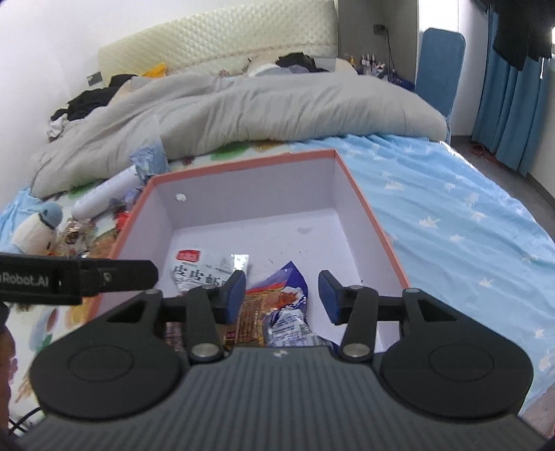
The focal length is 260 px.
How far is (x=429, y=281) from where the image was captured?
311 mm

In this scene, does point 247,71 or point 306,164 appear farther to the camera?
point 247,71

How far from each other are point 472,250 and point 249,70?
1.539 metres

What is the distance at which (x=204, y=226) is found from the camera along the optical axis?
0.448 meters

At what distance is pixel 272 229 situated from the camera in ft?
1.400

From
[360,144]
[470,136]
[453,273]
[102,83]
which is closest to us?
[453,273]

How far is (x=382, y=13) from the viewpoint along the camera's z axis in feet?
4.473

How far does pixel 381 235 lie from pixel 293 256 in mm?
168

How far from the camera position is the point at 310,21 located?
4.663 feet

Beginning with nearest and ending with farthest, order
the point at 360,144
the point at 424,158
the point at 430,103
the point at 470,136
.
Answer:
the point at 424,158 → the point at 360,144 → the point at 430,103 → the point at 470,136

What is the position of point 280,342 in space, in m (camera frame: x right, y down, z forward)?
(-0.001, 0.130, 0.239)

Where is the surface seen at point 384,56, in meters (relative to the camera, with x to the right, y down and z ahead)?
(0.773, -1.190, 1.552)

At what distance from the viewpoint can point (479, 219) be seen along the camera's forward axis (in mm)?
381

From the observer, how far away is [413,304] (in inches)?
2.96

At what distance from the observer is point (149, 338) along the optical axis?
5.6 cm

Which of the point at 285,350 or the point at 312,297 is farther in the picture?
the point at 312,297

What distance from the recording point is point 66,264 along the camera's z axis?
0.258 feet

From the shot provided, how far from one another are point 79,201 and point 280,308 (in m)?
0.537

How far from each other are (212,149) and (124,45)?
1.581 m

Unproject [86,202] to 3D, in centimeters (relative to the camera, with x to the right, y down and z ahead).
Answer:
(-45.3, -2.8, 47.2)

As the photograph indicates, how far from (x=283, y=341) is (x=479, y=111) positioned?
7.487 ft

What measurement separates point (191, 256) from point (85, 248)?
28.6cm

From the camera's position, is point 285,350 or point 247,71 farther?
point 247,71
